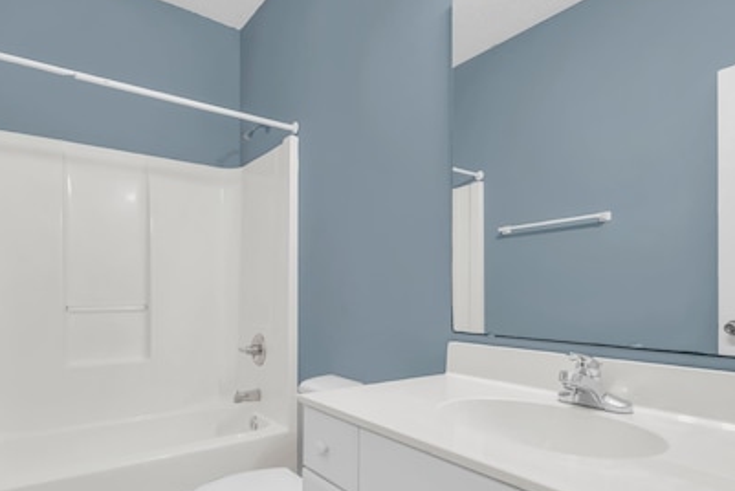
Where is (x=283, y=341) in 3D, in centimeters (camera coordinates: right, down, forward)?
(-41, 47, 209)

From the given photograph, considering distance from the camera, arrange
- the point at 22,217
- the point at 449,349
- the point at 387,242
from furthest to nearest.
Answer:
the point at 22,217
the point at 387,242
the point at 449,349

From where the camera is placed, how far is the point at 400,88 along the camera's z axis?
1.62 m

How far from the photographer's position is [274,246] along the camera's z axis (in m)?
2.25

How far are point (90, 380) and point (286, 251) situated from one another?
1192 mm

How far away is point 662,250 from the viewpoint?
0.98 meters

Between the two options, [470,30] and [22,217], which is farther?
[22,217]

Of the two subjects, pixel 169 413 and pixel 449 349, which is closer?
pixel 449 349

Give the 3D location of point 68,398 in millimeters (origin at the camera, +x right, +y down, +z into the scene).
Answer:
(-1474, 756, 2049)

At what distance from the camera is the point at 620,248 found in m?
1.05

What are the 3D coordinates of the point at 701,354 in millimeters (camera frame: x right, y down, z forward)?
(652, 221, 910)

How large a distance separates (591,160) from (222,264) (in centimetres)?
205

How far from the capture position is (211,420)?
2340 millimetres

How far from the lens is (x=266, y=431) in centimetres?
196

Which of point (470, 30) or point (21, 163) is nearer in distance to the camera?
point (470, 30)

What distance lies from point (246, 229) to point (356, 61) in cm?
116

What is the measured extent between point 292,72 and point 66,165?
3.94 ft

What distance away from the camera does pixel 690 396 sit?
2.94 ft

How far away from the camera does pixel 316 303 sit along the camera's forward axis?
199 cm

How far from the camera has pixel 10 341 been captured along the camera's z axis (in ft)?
6.39

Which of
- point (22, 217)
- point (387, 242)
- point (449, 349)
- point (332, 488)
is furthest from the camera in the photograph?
point (22, 217)

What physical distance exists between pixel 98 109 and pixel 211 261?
97cm

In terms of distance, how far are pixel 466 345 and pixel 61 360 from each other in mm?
1960
